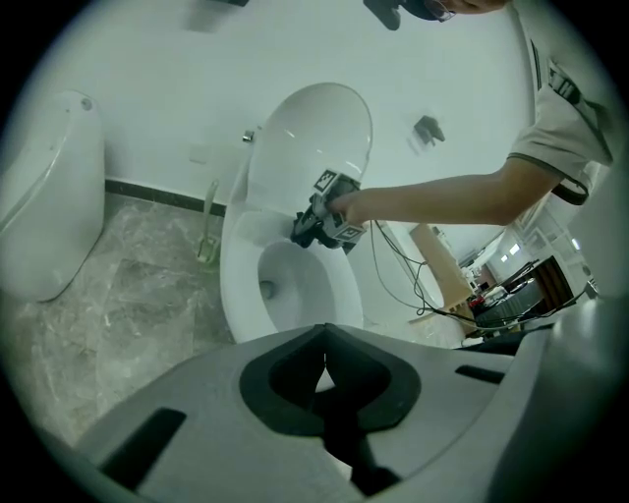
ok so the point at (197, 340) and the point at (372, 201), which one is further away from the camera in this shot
The point at (197, 340).
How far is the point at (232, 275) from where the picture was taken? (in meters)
Approximately 0.261 m.
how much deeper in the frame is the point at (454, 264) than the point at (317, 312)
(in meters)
Approximately 0.583 m.
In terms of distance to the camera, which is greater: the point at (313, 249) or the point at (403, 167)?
The point at (403, 167).
